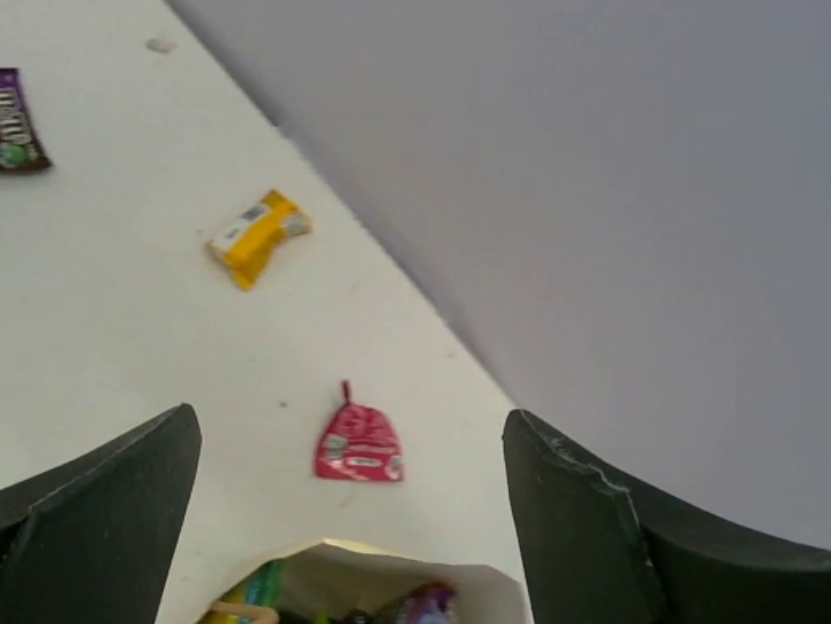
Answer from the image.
Fingertips to the bag at (336, 578), what's the distance (m)?
roughly 0.252 m

